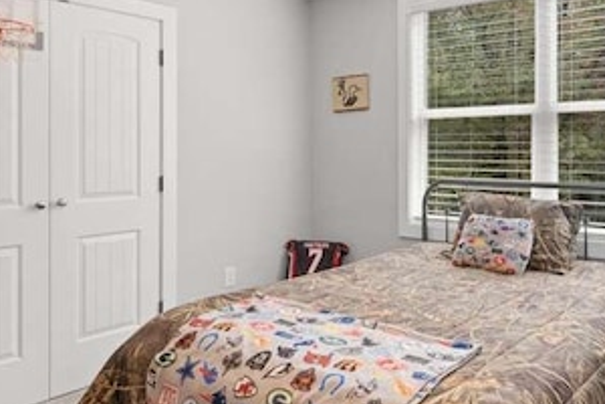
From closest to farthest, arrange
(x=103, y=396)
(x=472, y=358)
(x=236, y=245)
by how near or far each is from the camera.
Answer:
(x=472, y=358) < (x=103, y=396) < (x=236, y=245)

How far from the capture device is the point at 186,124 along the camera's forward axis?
3.91 meters

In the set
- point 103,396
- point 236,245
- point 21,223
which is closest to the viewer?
point 103,396

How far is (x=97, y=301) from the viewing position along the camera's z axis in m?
3.60

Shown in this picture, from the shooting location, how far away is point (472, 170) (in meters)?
3.80

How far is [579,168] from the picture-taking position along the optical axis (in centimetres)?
323

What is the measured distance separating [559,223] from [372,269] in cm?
101

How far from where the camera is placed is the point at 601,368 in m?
1.72

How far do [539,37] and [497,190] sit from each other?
1.01m

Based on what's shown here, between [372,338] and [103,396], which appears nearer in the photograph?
[372,338]

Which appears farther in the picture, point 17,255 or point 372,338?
point 17,255

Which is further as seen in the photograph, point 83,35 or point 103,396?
point 83,35

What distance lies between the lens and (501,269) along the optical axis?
9.14ft

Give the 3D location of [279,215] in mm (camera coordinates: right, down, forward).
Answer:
(-145, 87, 4517)

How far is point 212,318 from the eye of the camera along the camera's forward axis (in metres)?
2.07

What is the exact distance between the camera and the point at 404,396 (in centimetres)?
144

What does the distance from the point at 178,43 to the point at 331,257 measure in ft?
6.05

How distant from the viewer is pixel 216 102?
406cm

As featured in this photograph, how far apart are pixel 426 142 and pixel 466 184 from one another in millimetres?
482

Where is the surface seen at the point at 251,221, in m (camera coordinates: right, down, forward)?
(-0.34, 0.13, 4.33)

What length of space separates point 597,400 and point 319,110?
334 centimetres

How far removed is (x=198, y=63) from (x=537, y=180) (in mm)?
2345

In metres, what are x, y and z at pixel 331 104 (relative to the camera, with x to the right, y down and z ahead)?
(0.25, -0.78, 4.50)
